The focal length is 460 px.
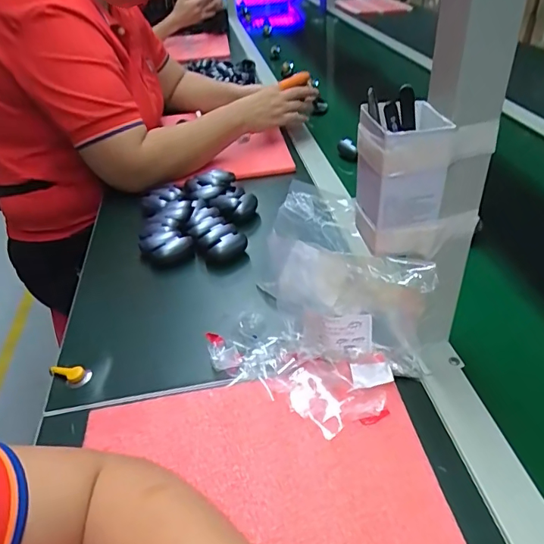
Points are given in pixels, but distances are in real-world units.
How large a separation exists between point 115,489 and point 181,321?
0.964ft

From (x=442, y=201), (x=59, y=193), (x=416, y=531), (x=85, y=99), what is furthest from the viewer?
(x=59, y=193)

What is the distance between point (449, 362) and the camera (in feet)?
1.46

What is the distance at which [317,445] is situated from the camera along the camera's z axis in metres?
0.38

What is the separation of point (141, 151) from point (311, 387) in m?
0.47

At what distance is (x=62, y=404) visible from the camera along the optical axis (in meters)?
0.43

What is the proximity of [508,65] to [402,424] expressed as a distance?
0.902ft

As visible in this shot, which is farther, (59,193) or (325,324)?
(59,193)

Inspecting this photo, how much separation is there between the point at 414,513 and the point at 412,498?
0.01 metres

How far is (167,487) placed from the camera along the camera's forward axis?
25.8 cm

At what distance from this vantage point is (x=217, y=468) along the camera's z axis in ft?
1.21

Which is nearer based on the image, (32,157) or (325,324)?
(325,324)

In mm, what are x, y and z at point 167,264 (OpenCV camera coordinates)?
(-134, -9, 596)

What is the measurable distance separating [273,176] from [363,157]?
0.45 metres

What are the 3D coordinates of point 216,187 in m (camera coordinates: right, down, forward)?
(-0.085, -0.128, 0.705)

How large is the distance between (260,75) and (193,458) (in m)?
1.11

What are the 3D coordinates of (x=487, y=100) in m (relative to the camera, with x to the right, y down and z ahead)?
(0.148, -0.118, 0.318)

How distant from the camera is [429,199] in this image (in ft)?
1.16

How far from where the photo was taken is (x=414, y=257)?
0.39m

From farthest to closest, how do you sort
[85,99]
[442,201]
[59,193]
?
[59,193] > [85,99] > [442,201]

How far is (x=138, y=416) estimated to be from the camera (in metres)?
0.41

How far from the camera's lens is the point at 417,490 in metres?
0.34

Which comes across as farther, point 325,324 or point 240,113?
point 240,113
